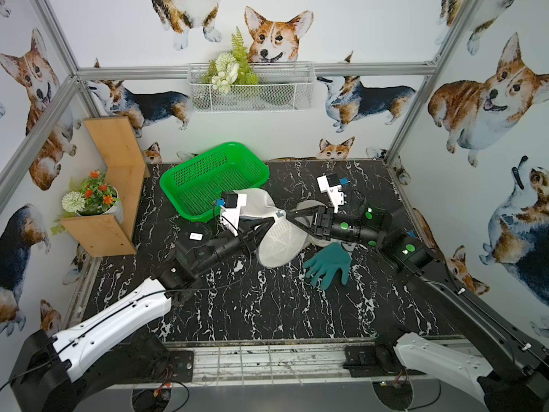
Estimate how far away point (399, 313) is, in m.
0.84
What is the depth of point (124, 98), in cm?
102.6
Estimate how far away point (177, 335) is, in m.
0.81
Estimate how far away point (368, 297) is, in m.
0.87
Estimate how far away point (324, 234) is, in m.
0.57
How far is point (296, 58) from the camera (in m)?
0.94
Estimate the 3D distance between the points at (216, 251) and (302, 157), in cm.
81.3
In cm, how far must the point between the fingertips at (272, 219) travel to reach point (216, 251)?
15.5
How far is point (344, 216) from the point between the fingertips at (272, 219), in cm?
15.7
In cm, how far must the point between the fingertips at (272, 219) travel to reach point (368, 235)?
20.5
